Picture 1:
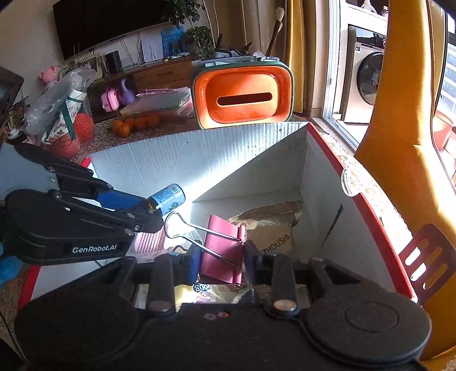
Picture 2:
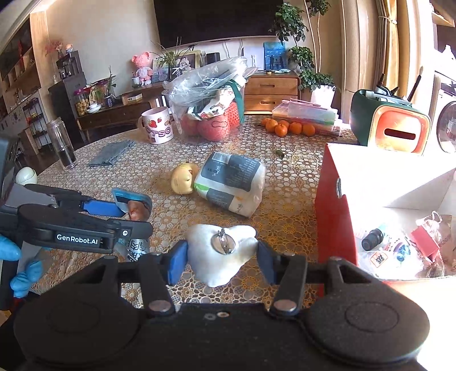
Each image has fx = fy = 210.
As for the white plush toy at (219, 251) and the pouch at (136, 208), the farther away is the pouch.
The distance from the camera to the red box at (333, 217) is 8 inches.
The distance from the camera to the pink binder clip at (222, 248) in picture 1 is 5 inches.
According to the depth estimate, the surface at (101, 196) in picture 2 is 17 inches from the camera.
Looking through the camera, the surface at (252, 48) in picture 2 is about 65 inches away.
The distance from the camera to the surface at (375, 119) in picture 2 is 14 inches.
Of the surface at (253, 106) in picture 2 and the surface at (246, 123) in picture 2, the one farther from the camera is the surface at (253, 106) in picture 2.
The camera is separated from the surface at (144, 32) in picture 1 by 55 inches.
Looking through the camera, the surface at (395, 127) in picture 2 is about 13 inches away.
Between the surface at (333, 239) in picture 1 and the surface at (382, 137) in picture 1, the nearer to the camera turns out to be the surface at (333, 239) in picture 1.
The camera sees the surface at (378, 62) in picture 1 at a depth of 43 inches.
